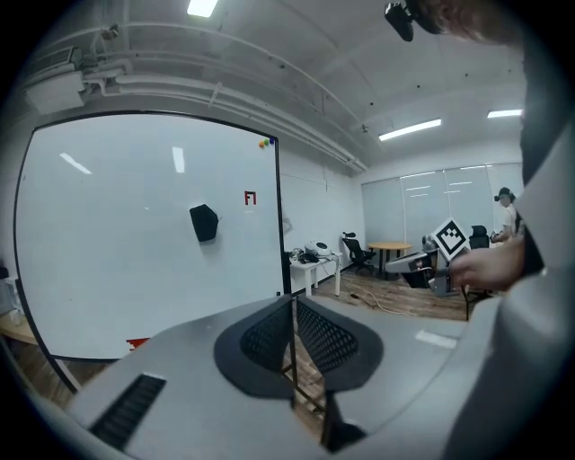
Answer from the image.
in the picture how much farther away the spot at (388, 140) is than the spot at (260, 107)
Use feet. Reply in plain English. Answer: The depth of the spot at (388, 140) exceeds that of the spot at (260, 107) by 4.1 feet.
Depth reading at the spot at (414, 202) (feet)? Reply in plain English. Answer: From the lens, the spot at (414, 202) is about 8.1 feet away.
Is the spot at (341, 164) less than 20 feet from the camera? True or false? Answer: true
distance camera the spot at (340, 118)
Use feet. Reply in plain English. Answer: From the lens, the spot at (340, 118) is about 7.3 feet away.
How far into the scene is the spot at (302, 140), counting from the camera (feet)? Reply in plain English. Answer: From the lens, the spot at (302, 140) is about 6.6 feet away.
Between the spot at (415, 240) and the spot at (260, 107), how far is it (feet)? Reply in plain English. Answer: The 3D distance between the spot at (260, 107) and the spot at (415, 240) comes to 13.0 feet.
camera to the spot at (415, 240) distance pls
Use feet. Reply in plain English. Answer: The range from the camera to the spot at (415, 240) is 8.2 feet.
